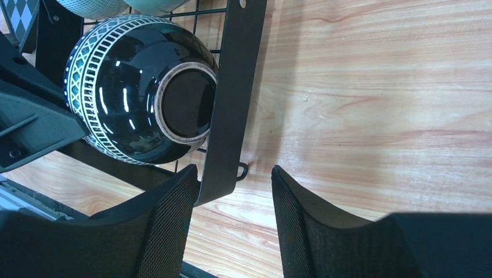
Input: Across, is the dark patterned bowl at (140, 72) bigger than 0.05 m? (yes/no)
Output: yes
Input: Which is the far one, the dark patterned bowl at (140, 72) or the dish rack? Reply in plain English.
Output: The dish rack is deeper.
